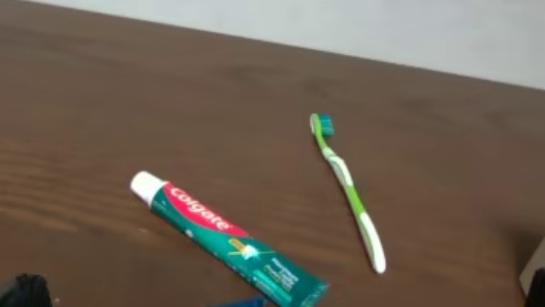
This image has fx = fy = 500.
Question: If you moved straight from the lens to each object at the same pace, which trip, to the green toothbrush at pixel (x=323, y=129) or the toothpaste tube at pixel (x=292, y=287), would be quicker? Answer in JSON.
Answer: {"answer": "the toothpaste tube"}

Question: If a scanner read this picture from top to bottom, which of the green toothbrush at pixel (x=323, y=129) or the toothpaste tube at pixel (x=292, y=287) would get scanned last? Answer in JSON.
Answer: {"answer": "the toothpaste tube"}

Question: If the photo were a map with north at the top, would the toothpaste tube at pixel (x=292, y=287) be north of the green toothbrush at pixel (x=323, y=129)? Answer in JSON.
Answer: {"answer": "no"}

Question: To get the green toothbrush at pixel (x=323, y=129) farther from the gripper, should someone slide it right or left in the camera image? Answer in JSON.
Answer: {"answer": "right"}

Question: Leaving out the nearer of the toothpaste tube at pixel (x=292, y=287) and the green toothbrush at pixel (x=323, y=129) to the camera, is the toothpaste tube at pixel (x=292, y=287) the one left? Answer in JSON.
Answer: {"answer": "no"}

